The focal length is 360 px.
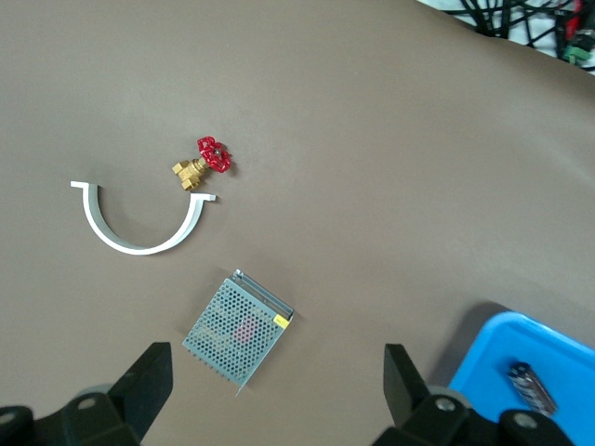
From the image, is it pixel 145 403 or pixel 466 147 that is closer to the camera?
pixel 145 403

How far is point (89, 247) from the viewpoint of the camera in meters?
0.515

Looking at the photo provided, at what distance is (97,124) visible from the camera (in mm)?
503

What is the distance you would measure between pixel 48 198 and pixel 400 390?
1.863 feet

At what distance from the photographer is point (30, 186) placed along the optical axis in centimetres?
51.8

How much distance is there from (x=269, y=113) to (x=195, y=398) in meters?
0.412

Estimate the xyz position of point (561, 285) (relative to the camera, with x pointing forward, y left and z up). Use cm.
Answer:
(45.7, -33.3, -7.5)

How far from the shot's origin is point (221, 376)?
0.506 metres

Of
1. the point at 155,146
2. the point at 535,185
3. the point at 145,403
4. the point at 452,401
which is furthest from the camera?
the point at 155,146

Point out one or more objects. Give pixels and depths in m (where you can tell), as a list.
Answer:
- red-handled brass valve [206, 164]: 0.466 m
- metal mesh box [239, 327]
- white half-ring clamp [137, 250]
- capacitor [531, 386]: 0.446 m

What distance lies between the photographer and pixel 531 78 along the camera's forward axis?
44.7 cm

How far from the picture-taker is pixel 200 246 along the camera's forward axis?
0.500 metres

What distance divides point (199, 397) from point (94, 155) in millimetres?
375

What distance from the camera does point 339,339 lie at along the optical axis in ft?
1.602

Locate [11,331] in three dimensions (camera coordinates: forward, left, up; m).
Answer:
(0.534, 0.431, -0.156)

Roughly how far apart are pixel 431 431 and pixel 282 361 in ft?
1.420

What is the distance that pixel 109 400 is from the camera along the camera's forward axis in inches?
4.19

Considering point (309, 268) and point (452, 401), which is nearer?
point (452, 401)
